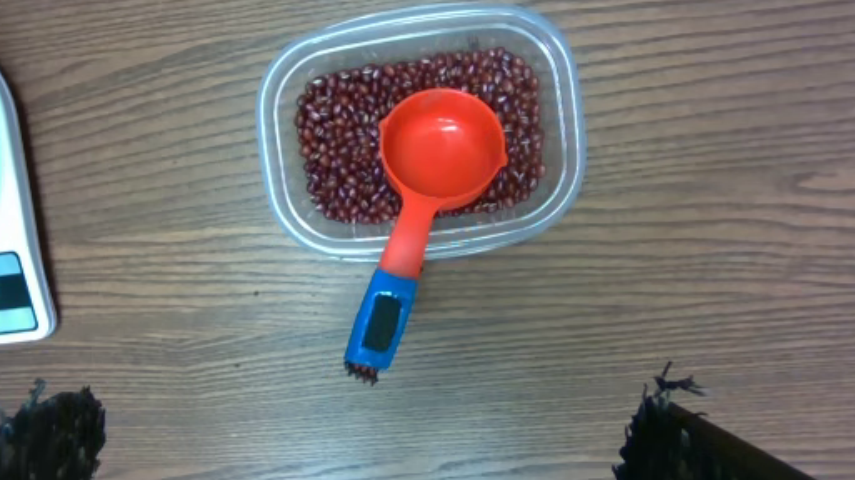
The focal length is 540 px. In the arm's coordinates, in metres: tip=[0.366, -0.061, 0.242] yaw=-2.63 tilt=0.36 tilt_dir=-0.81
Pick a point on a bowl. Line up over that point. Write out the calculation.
Bowl: at (405, 34)
Spot straight below the gripper: (403, 269)
Error right in the image ≈ -0.001 m
Error up in the image ≈ 0.115 m
Image right, in the arm's axes = (cos(yaw), sin(yaw)) = (cos(-2.63), sin(-2.63)) = (-0.872, -0.490)
Image up, in the arm's axes = (-sin(yaw), cos(yaw)) = (0.490, -0.872)
Move = error right × image right + error up × image up = -0.001 × (-0.872, -0.490) + 0.115 × (0.490, -0.872) = (0.057, -0.100) m
New position = tip + move = (0.366, -0.061) + (0.057, -0.100) = (0.423, -0.161) m
Distance to move = √(0.057² + (-0.100)²) = 0.115 m
Lined up before moving (within 0.02 m)? 0.115 ≥ 0.02, so no
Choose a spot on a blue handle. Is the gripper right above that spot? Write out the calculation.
Blue handle: at (380, 320)
Spot straight below the gripper: (403, 269)
Error right in the image ≈ -0.010 m
Error up in the image ≈ -0.023 m
Image right, in the arm's axes = (cos(yaw), sin(yaw)) = (cos(-2.63), sin(-2.63)) = (-0.872, -0.490)
Image up, in the arm's axes = (-sin(yaw), cos(yaw)) = (0.490, -0.872)
Move = error right × image right + error up × image up = -0.010 × (-0.872, -0.490) + (-0.023) × (0.490, -0.872) = (-0.003, 0.025) m
New position = tip + move = (0.366, -0.061) + (-0.003, 0.025) = (0.363, -0.036) m
Distance to move = √((-0.003)² + 0.025²) = 0.025 m
Lined up (within 0.02 m)? 0.025 ≥ 0.02, so no
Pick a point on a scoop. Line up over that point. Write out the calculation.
Scoop: at (439, 129)
Spot straight below the gripper: (403, 269)
Error right in the image ≈ 0.017 m
Error up in the image ≈ 0.071 m
Image right, in the arm's axes = (cos(yaw), sin(yaw)) = (cos(-2.63), sin(-2.63)) = (-0.872, -0.490)
Image up, in the arm's axes = (-sin(yaw), cos(yaw)) = (0.490, -0.872)
Move = error right × image right + error up × image up = 0.017 × (-0.872, -0.490) + 0.071 × (0.490, -0.872) = (0.020, -0.070) m
New position = tip + move = (0.366, -0.061) + (0.020, -0.070) = (0.386, -0.131) m
Distance to move = √(0.020² + (-0.070)²) = 0.073 m
Lined up before moving (within 0.02 m)? 0.073 ≥ 0.02, so no
